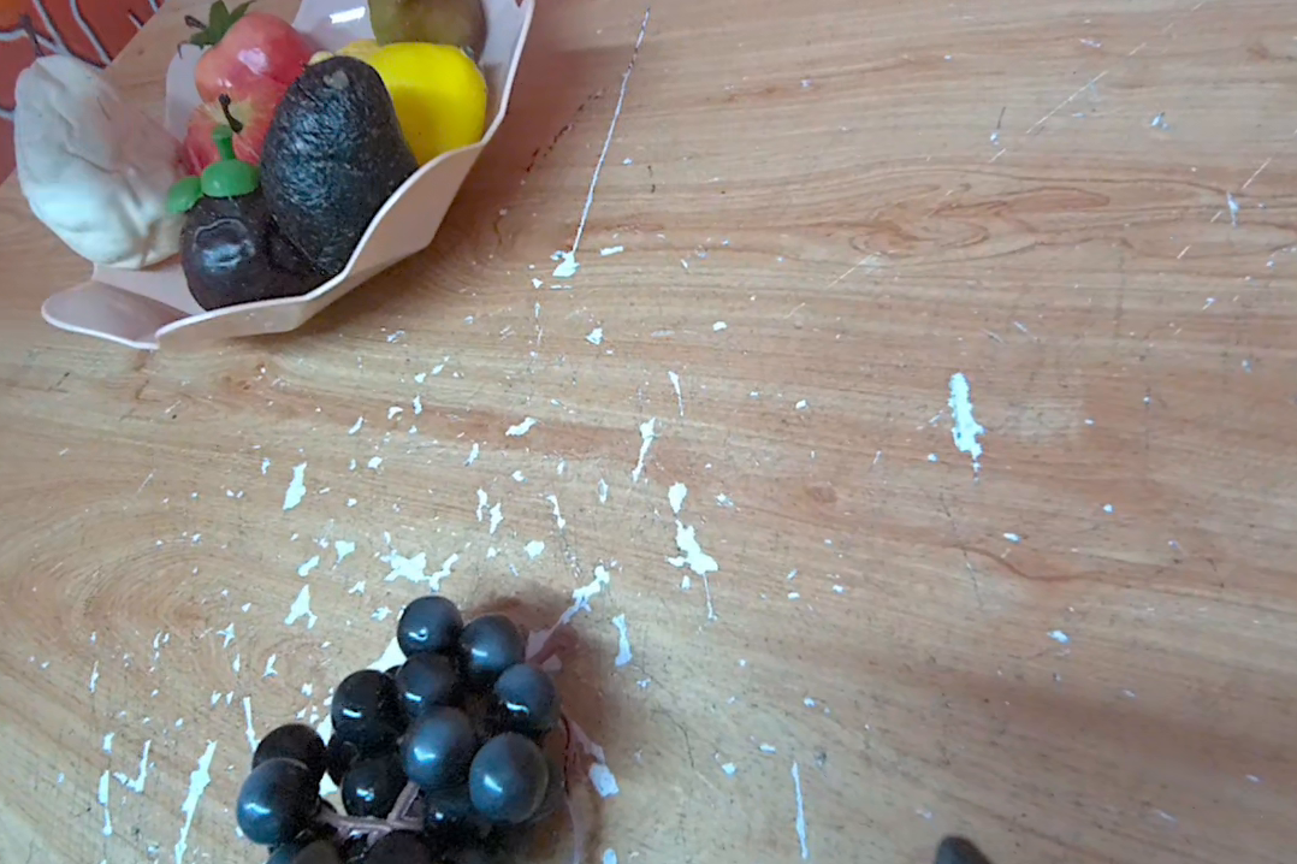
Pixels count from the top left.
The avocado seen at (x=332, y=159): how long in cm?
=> 6.6
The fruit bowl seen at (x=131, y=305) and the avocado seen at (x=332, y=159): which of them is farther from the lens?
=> fruit bowl
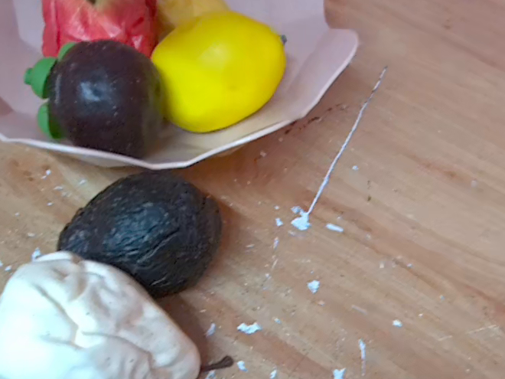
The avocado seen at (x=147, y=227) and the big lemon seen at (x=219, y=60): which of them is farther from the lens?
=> big lemon
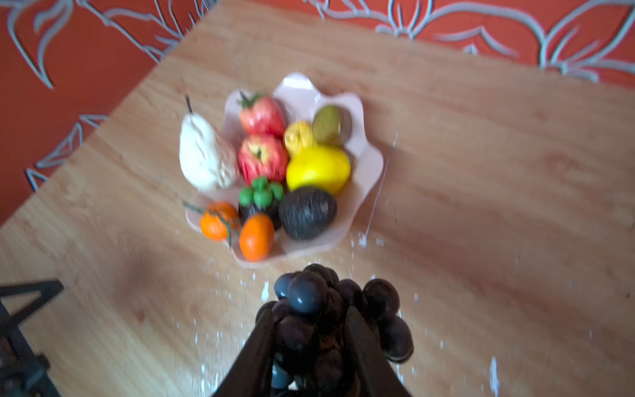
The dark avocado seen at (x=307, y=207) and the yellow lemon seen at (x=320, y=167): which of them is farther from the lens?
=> yellow lemon
